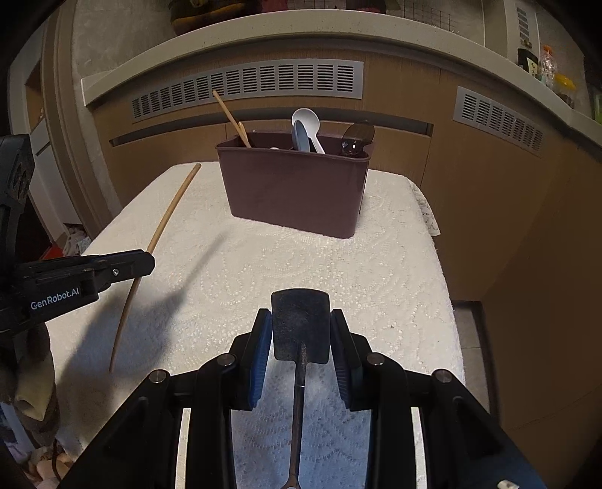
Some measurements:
(1) Between the point at (491, 242) and the point at (141, 372), which is nearer the lens?
Solution: the point at (141, 372)
(2) Which object, the point at (308, 139) or the point at (300, 93), has more distance to the camera?
Solution: the point at (300, 93)
(3) Range to the point at (133, 222)?
Solution: ~12.8 inches
(4) What's farther from the viewpoint: the point at (218, 71) or the point at (474, 371)?
Solution: the point at (474, 371)
(5) What's the distance between the point at (133, 222) and the point at (218, 71)?
Solution: ~13.8 inches
